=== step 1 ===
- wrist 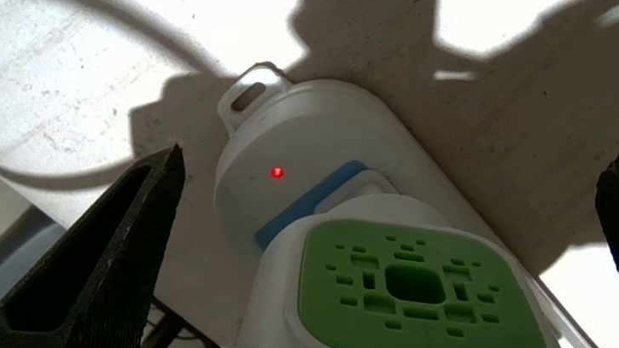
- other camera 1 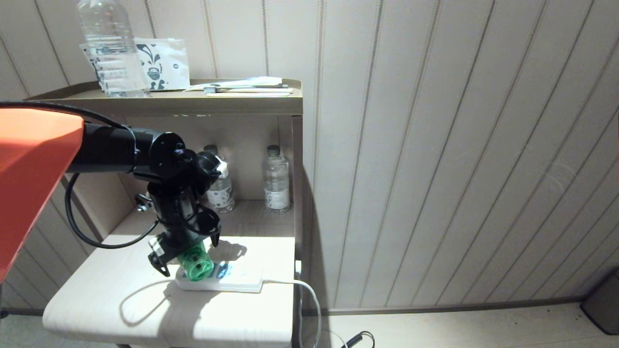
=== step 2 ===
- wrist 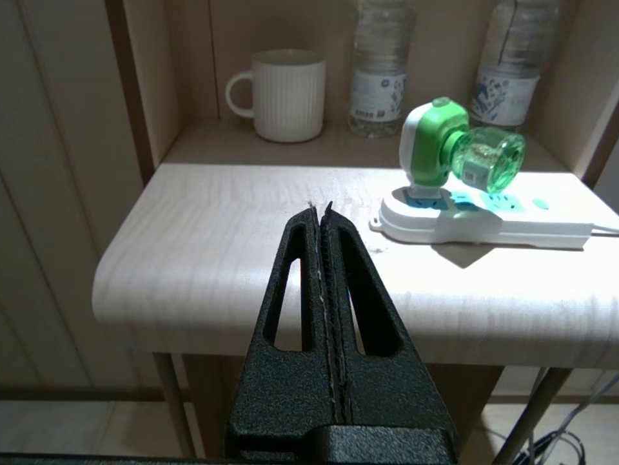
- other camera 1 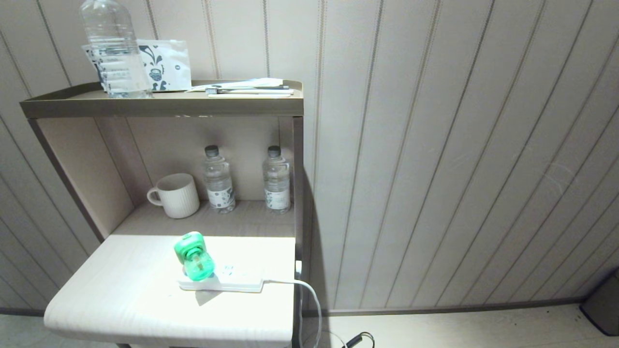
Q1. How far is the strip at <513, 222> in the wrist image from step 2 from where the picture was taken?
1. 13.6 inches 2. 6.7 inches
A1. 1

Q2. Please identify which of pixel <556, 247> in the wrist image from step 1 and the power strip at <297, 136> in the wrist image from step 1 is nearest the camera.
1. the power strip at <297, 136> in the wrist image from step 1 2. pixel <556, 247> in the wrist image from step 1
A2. 1

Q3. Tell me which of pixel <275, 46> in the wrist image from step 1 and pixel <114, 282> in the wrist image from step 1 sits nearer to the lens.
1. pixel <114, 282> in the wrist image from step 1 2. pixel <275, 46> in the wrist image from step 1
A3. 1

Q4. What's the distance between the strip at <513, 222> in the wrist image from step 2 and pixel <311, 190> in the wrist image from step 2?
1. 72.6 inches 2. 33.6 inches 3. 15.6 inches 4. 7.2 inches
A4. 4

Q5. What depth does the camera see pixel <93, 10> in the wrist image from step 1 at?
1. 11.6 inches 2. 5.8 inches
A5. 2

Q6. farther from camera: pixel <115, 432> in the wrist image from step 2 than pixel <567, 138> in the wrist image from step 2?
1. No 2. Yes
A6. 2

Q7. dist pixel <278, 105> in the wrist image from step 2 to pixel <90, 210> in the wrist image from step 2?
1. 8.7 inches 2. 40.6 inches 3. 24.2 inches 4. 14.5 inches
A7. 4

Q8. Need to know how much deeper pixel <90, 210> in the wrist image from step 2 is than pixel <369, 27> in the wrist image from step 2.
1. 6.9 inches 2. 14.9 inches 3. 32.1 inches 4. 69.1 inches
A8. 1

